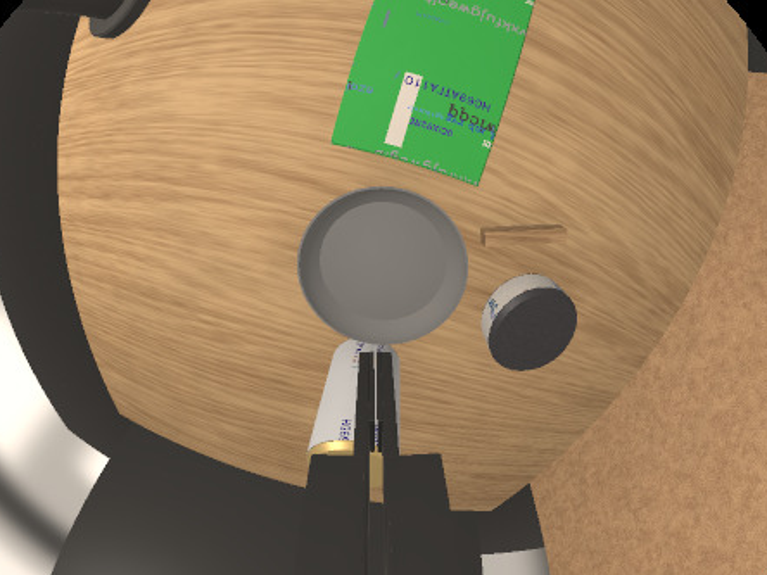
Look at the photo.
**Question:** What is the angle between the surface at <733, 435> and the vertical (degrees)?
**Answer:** 0 degrees

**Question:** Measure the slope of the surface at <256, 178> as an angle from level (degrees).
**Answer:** 0 degrees

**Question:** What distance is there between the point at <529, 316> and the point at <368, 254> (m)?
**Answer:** 0.14 m

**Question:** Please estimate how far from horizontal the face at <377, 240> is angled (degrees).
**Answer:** 0 degrees

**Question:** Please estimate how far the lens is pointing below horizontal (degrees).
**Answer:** 64 degrees

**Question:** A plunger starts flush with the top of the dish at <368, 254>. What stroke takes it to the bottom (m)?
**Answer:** 0.02 m

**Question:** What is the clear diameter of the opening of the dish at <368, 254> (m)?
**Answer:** 0.13 m

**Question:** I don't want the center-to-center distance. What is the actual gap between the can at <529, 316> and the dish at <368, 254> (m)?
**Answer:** 0.03 m

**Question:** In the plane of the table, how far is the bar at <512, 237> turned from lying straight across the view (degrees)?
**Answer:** 8 degrees

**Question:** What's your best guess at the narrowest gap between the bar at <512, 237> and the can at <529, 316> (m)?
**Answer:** 0.03 m

